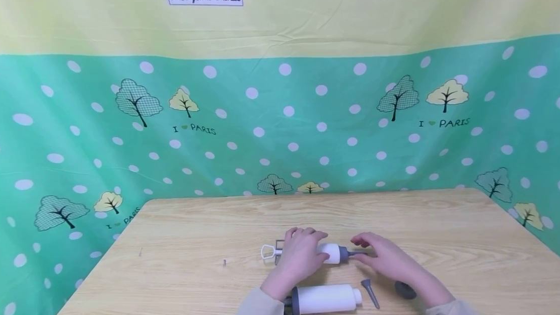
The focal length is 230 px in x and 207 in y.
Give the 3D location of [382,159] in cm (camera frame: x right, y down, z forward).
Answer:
(27.3, 0.6, 62.9)

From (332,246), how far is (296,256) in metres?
0.12

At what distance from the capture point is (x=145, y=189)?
71.6 centimetres

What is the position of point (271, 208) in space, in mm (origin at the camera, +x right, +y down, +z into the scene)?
(-25, 158, 665)

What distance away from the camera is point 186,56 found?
0.46 metres

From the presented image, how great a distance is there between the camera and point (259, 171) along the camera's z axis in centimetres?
65.0

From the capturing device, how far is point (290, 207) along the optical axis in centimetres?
66.5

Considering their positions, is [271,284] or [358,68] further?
[358,68]

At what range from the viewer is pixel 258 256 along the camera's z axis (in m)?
0.53

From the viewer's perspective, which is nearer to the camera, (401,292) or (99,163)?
(401,292)

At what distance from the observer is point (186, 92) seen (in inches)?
20.86

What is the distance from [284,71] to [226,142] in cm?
23.9

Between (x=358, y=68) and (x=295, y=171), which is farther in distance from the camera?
(x=295, y=171)

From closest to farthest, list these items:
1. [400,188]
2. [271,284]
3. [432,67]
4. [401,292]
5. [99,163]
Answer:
[271,284] → [401,292] → [432,67] → [99,163] → [400,188]

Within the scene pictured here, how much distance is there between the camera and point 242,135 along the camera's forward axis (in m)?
0.57

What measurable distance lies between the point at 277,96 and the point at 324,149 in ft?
0.64

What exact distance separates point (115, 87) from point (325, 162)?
534 millimetres

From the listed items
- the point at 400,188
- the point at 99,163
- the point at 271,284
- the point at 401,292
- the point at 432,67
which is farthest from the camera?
the point at 400,188

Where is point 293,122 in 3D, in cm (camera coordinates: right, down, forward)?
(3.3, -9.4, 55.7)

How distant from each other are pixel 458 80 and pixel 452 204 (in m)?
0.36

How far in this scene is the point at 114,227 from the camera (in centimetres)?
66.5

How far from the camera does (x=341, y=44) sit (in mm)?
461

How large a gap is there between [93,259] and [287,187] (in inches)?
23.53
